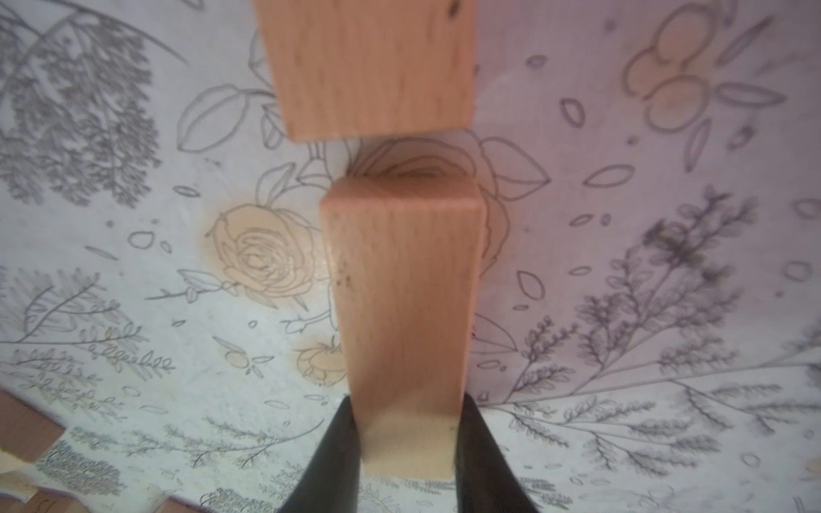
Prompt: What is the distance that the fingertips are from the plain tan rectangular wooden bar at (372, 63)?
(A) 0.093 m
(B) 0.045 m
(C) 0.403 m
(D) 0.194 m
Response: A

